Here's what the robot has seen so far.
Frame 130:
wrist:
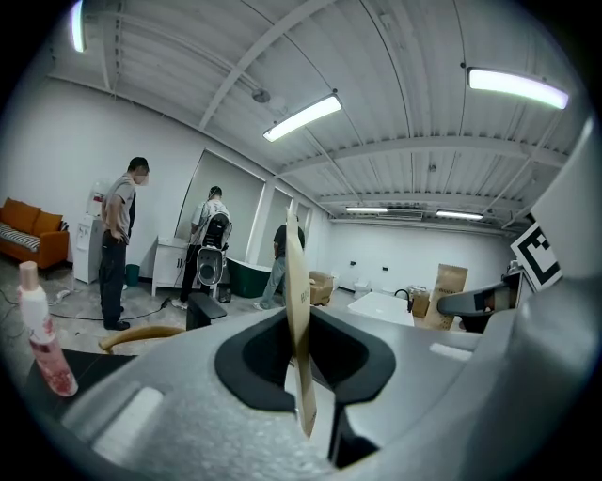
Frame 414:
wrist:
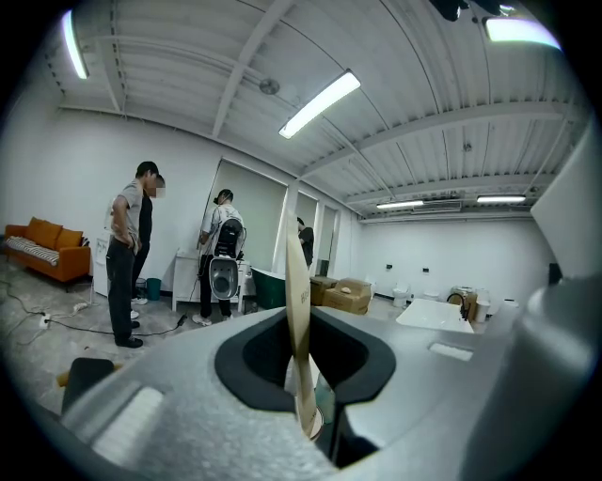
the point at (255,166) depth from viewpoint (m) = 2.70
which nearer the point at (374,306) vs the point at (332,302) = point at (332,302)
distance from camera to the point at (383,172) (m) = 2.60
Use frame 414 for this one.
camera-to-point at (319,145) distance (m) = 2.28
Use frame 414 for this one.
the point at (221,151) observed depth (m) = 2.24
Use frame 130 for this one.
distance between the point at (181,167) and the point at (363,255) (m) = 5.43
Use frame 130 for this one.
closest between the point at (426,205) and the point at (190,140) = point at (190,140)
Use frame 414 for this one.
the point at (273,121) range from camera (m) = 1.81
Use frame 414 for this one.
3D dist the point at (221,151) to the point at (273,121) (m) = 1.18
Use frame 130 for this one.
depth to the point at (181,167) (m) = 1.91
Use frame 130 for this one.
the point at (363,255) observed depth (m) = 4.74
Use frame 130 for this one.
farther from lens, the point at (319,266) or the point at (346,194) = point at (319,266)
